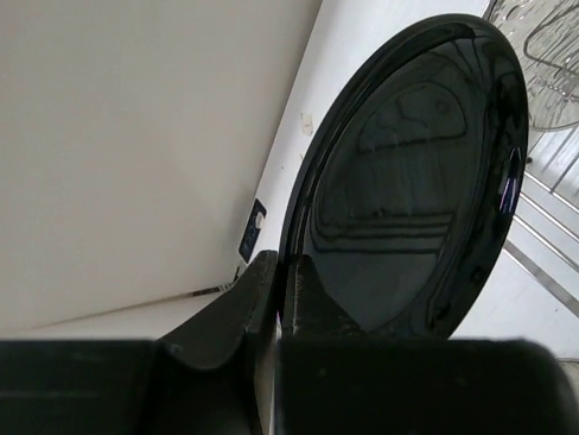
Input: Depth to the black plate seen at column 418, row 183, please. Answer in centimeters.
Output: Its depth is about 17.8 centimeters.
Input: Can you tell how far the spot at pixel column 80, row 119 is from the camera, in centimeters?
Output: Roughly 48.7 centimeters from the viewpoint.
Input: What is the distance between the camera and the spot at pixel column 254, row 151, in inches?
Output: Roughly 25.7 inches from the viewpoint.
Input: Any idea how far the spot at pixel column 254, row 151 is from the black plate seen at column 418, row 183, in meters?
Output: My estimate is 0.491 meters.
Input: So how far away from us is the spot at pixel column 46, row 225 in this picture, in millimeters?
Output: Around 548 millimeters.
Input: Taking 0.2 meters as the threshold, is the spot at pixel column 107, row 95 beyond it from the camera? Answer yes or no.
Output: Yes.
